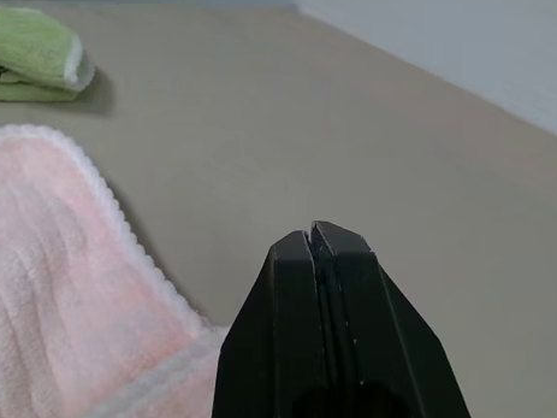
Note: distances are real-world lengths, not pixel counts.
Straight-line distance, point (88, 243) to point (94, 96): 22.0 cm.
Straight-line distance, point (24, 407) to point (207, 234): 13.8 cm.
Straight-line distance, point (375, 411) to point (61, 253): 21.1 cm.
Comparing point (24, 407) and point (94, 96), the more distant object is point (94, 96).
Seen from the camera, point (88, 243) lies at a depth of 24.3 cm.
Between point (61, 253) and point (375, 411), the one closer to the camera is point (375, 411).
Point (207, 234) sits 28.2 cm from the camera.
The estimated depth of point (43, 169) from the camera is 28.9 cm.
